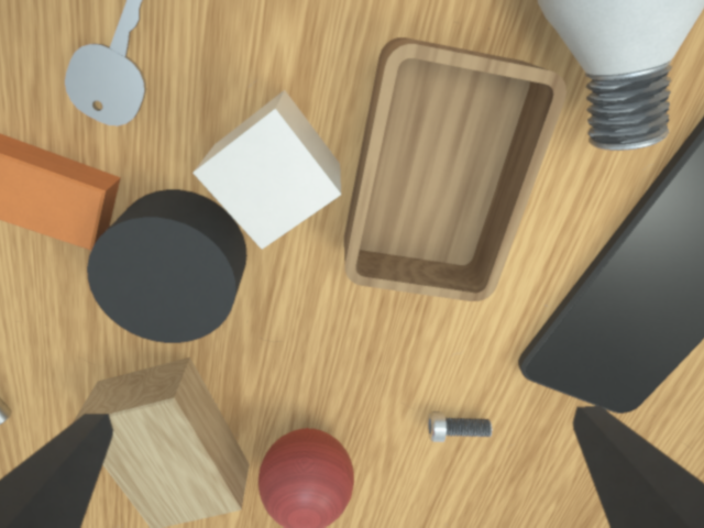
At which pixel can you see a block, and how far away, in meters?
[272,171], 0.176 meters

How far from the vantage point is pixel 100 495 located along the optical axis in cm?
30.3

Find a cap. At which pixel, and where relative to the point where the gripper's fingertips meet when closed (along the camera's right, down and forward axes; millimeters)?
(168, 266), offset (-70, -29, 100)

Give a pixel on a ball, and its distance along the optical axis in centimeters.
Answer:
(306,480), 24.3 centimeters

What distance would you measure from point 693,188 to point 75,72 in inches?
9.82

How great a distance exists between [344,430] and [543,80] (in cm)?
20.2

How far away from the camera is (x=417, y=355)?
0.858 ft

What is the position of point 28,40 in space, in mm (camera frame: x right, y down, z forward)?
(-119, -82, 188)

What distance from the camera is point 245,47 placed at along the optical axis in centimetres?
19.1

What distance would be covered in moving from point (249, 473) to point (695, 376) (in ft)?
0.824

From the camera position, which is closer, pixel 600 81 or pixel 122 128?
pixel 600 81

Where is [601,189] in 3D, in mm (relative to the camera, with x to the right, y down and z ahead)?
(108, -32, 222)

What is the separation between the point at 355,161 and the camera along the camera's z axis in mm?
213

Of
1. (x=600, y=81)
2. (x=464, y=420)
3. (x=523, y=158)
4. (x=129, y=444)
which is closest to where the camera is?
(x=600, y=81)

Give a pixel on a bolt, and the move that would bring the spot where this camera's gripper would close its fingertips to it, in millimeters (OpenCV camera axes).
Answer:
(457, 427), offset (57, 57, 173)

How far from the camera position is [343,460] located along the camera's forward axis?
257 millimetres

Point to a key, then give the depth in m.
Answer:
[109,75], 0.191 m

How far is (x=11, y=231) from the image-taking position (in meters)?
0.223

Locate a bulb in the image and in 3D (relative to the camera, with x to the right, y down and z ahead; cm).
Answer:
(625, 62), at (8.5, -6.2, 15.9)

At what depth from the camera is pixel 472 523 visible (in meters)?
0.325

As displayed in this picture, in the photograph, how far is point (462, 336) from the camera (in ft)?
0.842

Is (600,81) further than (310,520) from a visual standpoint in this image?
No

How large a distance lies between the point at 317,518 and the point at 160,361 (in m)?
0.109
